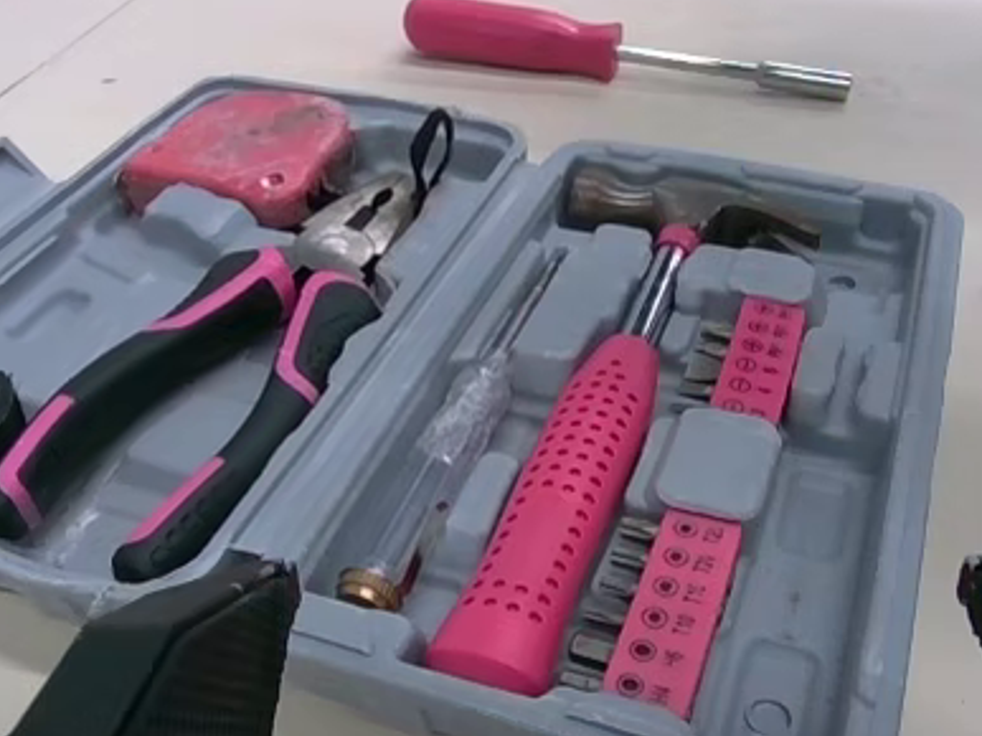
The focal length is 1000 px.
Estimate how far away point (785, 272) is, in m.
0.255
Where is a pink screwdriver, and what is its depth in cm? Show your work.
Location: (447, 26)
Edges: (403, 21), (847, 89)
Size in pixels = √((847 - 403)² + (89 - 21)²) = 449 px
Actual size ≈ 17.3 cm
Depth = focal length × actual size / size in pixels = 1000 × 17.3 / 449 = 38.5 cm
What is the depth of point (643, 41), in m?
0.399
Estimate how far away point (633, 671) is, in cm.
17.5
